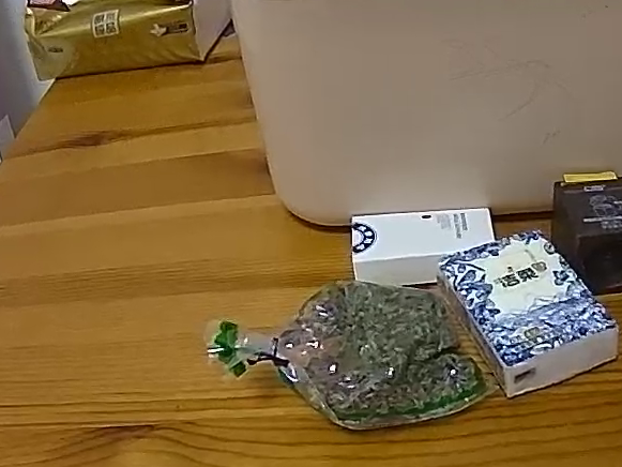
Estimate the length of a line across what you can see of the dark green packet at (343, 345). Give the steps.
Real size ≈ 5.2 cm
Opposite edges: (335, 282), (355, 428)
Apparent size = sqrt((355 - 335)^2 + (428 - 282)^2) = 147 px
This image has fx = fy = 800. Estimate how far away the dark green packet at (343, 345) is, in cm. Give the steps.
Depth = focal length * real size / apparent size = 800 * 5.2 / 147 = 28.3 cm
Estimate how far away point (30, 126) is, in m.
0.473
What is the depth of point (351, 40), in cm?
28.2
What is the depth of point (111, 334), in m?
0.321
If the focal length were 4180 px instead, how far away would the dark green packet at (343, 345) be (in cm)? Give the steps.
Depth = focal length * real size / apparent size = 4180 * 5.2 / 147 = 147.9 cm
